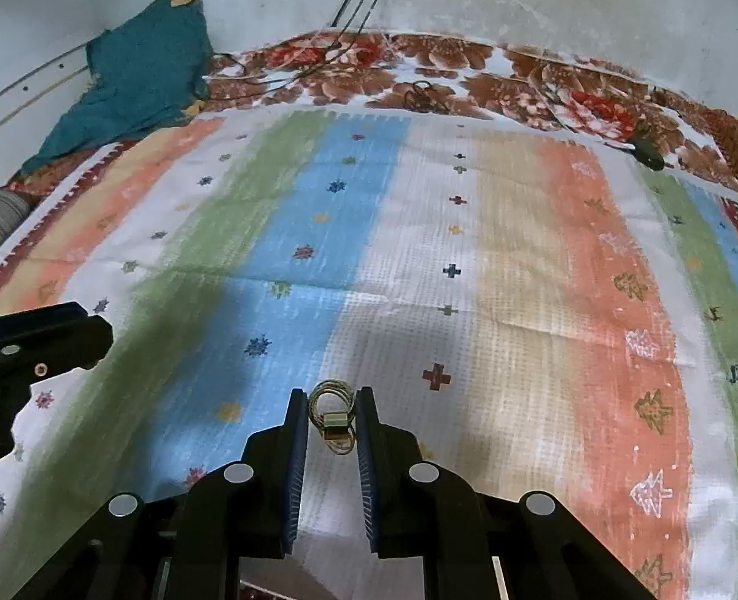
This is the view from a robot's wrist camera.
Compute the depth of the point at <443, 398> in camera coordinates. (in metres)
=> approx. 0.254 m
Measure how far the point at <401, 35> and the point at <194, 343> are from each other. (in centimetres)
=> approx. 81.7 cm
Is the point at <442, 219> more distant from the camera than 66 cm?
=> no
